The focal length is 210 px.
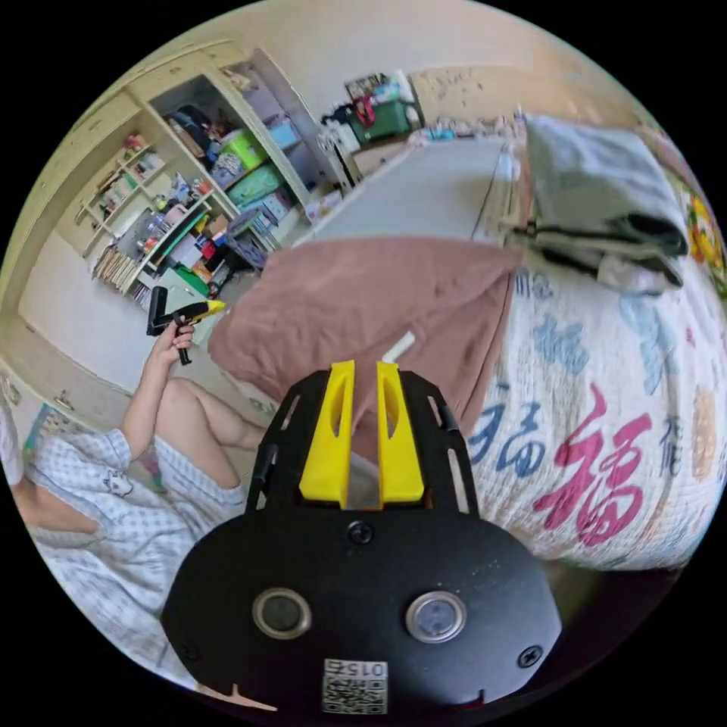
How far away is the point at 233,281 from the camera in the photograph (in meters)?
2.044

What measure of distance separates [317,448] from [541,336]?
301mm

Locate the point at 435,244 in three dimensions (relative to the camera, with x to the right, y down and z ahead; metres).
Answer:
(0.122, -0.214, 0.315)

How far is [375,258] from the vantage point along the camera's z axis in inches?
14.11

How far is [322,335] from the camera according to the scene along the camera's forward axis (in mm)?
317

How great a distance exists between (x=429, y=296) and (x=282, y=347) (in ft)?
0.815

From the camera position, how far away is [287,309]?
381mm

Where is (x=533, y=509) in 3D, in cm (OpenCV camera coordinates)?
(18.5, 15.3, 15.7)

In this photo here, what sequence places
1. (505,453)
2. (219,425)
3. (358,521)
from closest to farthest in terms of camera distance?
(358,521), (505,453), (219,425)

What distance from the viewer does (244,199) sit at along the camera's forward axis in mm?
1527

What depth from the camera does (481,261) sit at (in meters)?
0.281

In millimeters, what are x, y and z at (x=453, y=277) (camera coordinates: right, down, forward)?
(134, -137, 284)

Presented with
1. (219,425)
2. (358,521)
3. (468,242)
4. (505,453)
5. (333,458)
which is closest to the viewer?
(358,521)

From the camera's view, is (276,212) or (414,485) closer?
(414,485)

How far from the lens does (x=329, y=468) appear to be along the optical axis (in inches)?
2.58

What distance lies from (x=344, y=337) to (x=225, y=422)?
479 millimetres

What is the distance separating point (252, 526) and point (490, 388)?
0.252 m

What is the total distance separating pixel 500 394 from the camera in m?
0.214

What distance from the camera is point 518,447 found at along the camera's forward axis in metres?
0.183

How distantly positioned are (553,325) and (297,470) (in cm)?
33.6

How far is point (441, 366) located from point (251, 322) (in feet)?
1.280

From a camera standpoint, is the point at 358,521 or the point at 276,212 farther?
the point at 276,212

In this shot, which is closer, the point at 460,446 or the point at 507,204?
the point at 460,446
